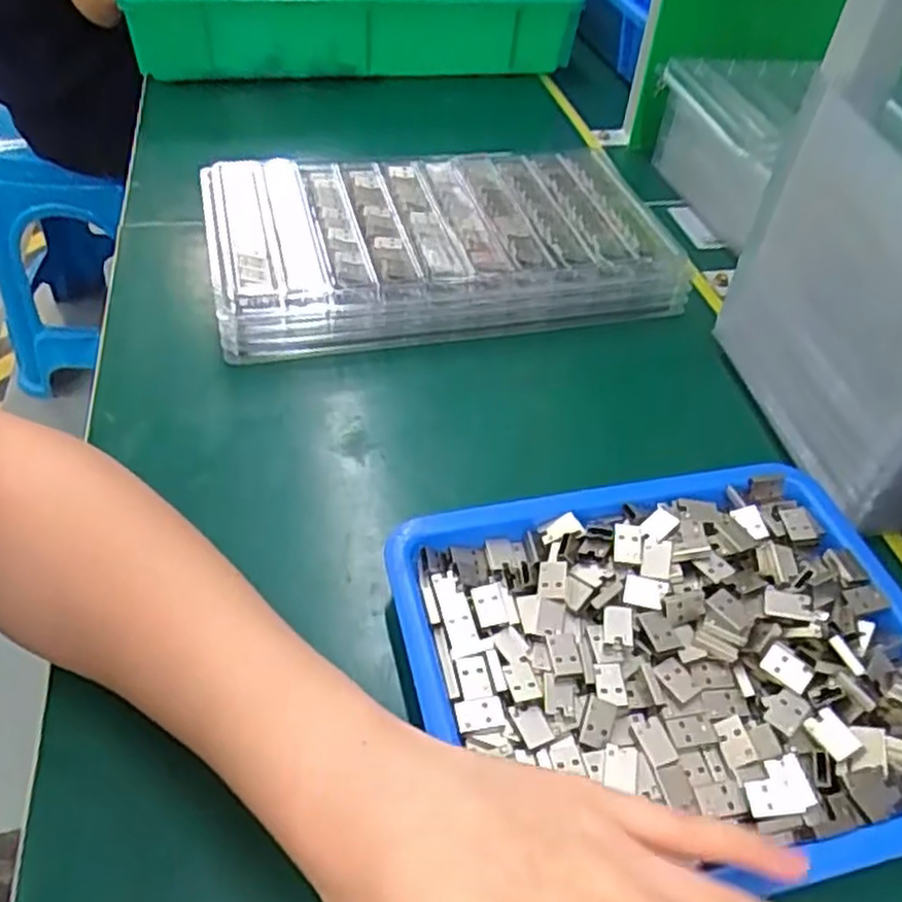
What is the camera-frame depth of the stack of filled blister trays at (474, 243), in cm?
52.0
